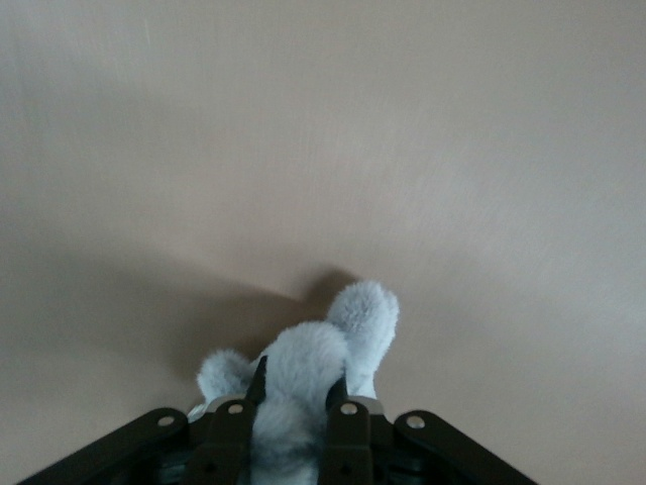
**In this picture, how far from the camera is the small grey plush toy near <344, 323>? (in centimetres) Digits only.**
15.2

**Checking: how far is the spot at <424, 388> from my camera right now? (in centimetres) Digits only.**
20.8

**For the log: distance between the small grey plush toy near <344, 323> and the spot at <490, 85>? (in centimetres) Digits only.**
12.7

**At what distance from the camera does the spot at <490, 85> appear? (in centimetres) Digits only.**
17.8

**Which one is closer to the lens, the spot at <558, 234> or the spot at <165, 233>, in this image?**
spot at <165, 233>

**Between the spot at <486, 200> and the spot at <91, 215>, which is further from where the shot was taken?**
spot at <486, 200>

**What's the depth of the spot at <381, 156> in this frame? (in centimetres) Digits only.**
17.5

